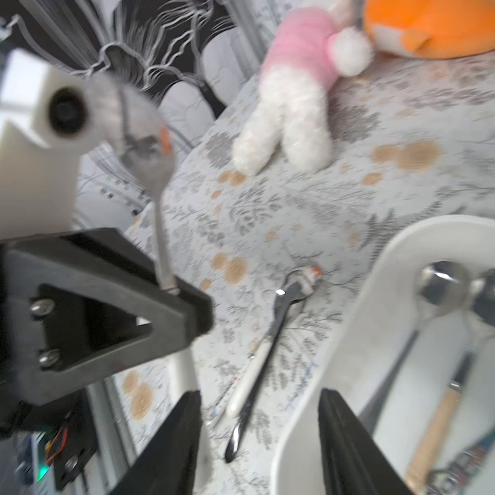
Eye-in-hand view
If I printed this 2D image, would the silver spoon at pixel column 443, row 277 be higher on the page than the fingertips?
yes
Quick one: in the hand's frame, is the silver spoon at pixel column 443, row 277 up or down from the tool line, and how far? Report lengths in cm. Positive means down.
+3.5
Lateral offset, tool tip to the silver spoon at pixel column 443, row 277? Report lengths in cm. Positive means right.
+15.0
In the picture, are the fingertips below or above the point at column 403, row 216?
below
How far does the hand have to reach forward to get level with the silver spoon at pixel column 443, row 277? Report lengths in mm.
133
